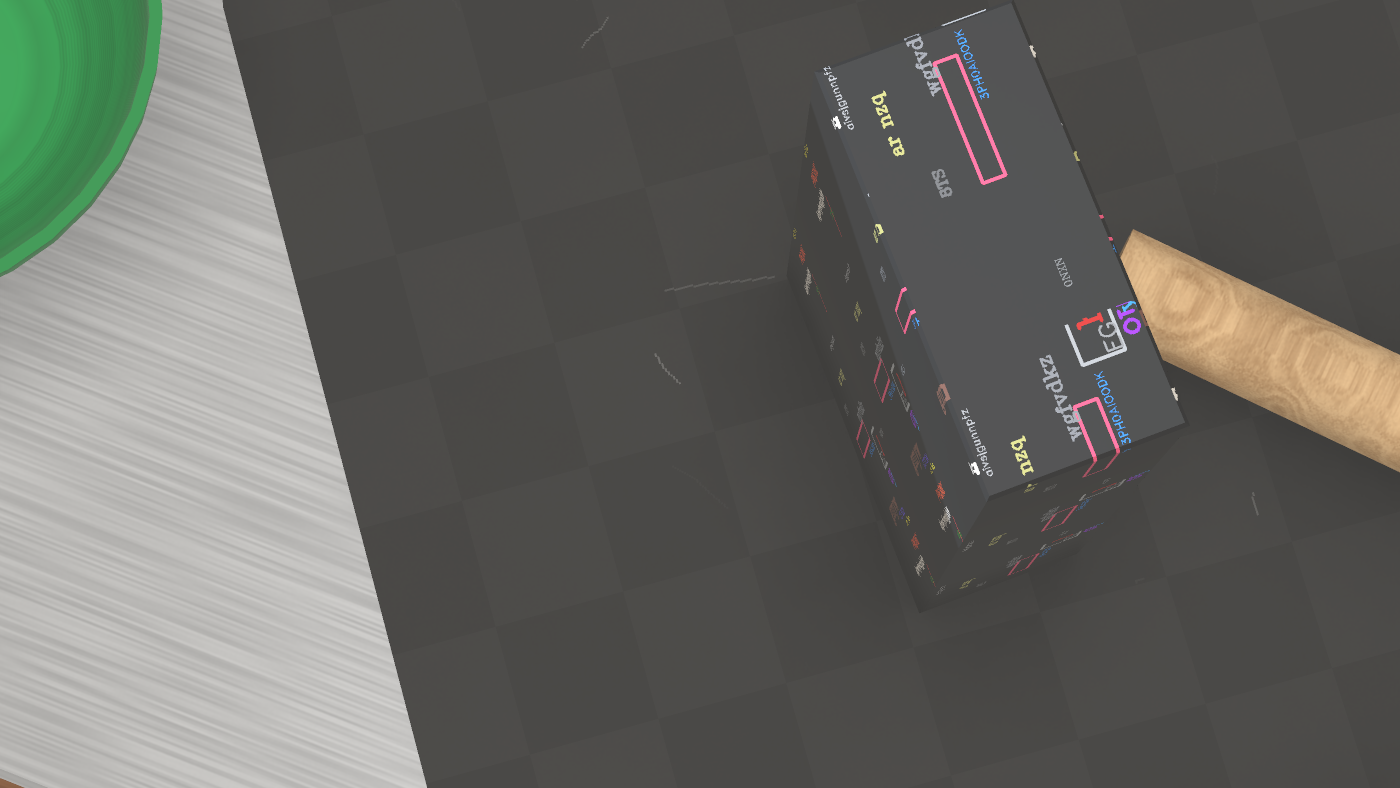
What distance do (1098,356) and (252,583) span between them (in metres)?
0.245

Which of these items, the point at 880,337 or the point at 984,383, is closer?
the point at 984,383

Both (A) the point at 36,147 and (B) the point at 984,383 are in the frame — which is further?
(A) the point at 36,147

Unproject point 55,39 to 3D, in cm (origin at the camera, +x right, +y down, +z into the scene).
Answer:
(-15.5, -8.5, 74.6)

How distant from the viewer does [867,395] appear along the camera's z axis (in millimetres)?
671

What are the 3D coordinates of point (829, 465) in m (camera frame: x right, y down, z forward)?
(0.030, 0.017, 0.731)

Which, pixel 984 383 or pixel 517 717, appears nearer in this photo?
pixel 984 383

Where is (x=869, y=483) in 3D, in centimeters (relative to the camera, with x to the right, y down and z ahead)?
(4.0, 2.1, 72.7)

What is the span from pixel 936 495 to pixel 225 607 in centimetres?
19.1

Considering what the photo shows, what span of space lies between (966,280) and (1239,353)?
0.538 feet

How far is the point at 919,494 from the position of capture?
2.121 feet

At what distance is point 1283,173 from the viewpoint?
74.5 cm

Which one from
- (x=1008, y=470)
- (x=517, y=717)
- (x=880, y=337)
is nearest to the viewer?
(x=1008, y=470)

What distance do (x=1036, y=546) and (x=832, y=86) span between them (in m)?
0.143

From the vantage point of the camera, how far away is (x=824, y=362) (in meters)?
0.727

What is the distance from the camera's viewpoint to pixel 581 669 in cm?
72.2

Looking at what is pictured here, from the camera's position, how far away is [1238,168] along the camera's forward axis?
745 mm

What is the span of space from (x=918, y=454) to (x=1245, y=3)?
18.8 cm

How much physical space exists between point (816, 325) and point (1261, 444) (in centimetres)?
11.0

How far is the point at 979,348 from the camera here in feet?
1.852

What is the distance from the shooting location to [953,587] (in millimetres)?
694

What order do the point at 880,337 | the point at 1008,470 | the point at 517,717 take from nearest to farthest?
the point at 1008,470 → the point at 880,337 → the point at 517,717

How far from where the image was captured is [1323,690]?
28.41 inches
